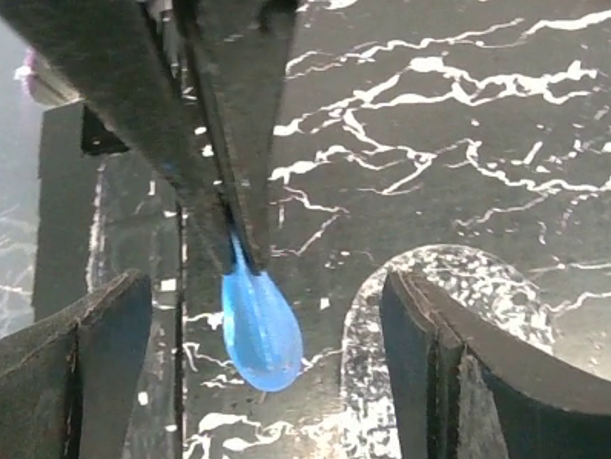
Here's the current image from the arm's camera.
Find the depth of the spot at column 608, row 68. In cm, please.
approx. 37.5 centimetres
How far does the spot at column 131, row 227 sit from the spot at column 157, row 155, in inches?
approx. 13.2 inches
